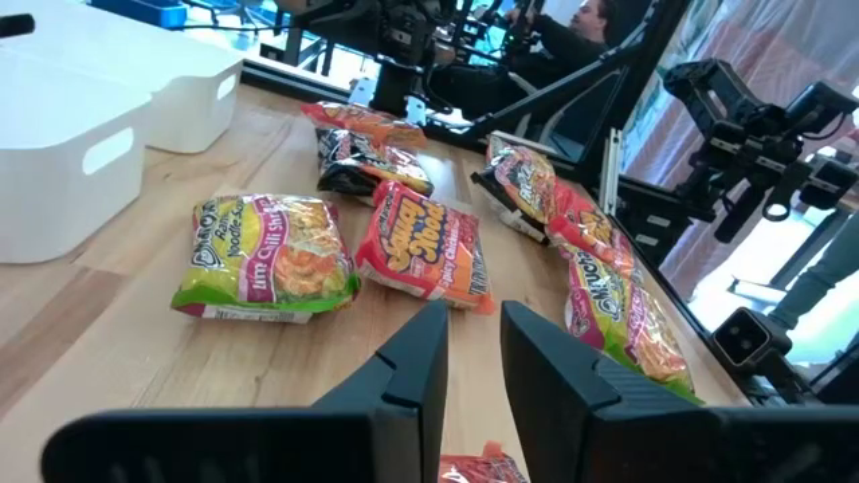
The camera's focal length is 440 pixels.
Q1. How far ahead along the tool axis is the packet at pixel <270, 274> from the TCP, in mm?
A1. 155 mm.

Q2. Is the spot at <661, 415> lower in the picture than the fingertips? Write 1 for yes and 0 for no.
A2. 1.

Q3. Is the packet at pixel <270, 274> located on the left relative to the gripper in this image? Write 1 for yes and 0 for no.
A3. 1

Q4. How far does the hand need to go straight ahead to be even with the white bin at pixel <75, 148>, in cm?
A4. 15.5 cm.

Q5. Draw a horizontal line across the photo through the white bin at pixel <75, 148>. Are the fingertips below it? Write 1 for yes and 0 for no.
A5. 1.

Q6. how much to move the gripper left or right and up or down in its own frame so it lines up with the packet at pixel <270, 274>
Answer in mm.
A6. Left 114 mm and down 55 mm.

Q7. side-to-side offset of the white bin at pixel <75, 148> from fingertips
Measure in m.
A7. Left 0.217 m.

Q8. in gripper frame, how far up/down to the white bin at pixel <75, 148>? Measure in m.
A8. Up 0.024 m.

